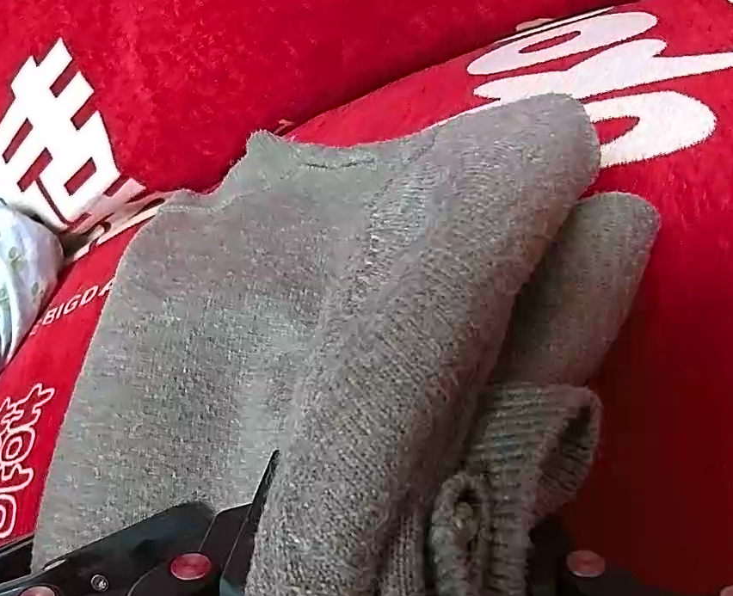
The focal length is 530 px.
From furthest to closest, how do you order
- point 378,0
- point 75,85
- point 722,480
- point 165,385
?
point 75,85, point 378,0, point 165,385, point 722,480

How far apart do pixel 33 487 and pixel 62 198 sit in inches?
15.30

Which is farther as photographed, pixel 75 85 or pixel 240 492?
pixel 75 85

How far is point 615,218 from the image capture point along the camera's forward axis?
129mm

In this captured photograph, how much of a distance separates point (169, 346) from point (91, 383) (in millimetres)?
35

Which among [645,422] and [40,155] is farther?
[40,155]

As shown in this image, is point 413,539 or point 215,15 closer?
point 413,539

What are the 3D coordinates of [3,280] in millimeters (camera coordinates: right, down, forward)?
(-482, -31, 582)

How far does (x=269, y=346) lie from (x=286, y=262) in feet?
0.110

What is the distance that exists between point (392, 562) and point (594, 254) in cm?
8.6

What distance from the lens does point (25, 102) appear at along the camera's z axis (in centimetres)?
54.3

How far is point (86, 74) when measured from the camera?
1.631 ft

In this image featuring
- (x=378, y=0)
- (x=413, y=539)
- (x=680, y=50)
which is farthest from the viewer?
(x=378, y=0)

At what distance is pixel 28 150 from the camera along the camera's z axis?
58.9cm

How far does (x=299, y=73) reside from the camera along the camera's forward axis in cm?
41.6

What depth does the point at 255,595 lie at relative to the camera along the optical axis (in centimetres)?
6.7

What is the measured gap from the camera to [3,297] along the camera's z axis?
0.584m

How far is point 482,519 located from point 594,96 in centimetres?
24.6

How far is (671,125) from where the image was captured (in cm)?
20.2

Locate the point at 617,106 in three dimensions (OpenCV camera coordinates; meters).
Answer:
(0.124, -0.098, 0.232)

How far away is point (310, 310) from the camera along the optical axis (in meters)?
0.162

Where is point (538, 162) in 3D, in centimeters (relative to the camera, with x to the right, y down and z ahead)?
(4.0, -3.2, 11.7)

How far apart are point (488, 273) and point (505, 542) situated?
0.047 metres
